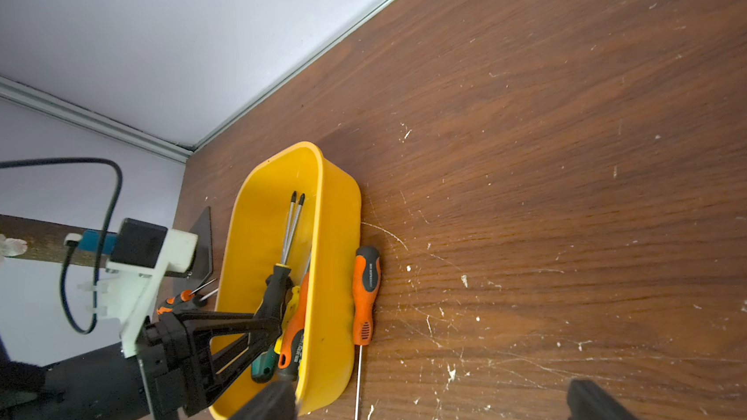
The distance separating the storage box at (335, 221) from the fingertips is 21.0 cm.
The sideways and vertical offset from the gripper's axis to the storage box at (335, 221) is 8.1 cm to the left and 3.0 cm down.
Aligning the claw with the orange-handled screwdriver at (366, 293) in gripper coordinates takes 5.0 cm to the left and 8.3 cm down.
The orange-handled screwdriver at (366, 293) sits 27.3 cm from the camera.
